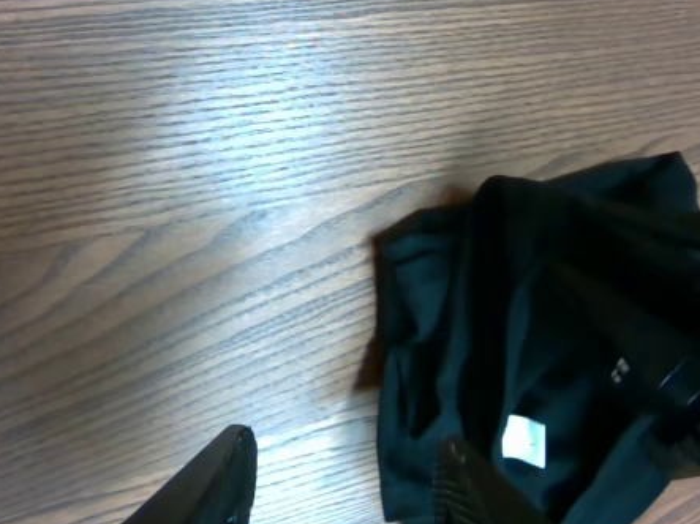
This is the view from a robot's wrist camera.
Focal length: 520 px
Operator: Robot, how far forward along the tool axis is the black cloth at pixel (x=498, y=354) from your fingertips?
Robot: 5.5 inches.
Operator: If you want to line up with the black cloth, is it a left or a right move?
Robot: Right.
